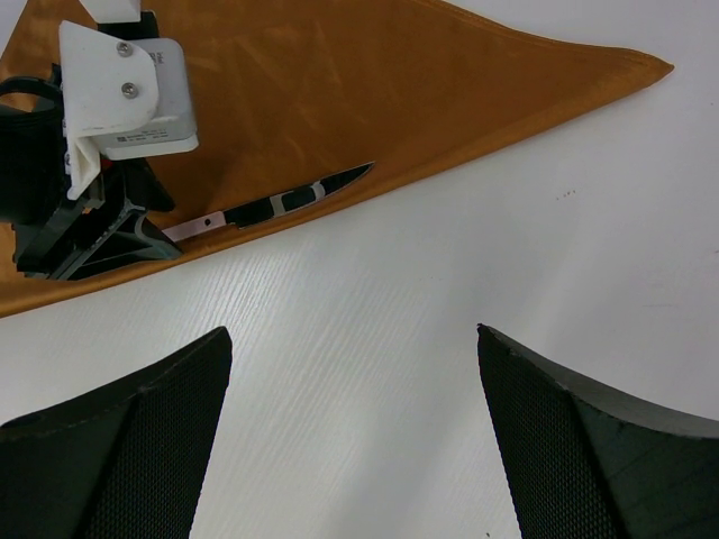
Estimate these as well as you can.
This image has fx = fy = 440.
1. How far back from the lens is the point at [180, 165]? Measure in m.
0.341 m
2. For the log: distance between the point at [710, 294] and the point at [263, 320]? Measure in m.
0.314 m
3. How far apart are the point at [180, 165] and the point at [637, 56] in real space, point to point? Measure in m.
0.335 m
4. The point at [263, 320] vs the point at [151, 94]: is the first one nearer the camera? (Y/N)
N
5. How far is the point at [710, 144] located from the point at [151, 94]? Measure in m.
0.345 m
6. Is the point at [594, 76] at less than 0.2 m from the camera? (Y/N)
N
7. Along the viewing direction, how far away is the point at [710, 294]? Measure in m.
0.295 m
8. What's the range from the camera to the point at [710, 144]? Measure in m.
0.296 m
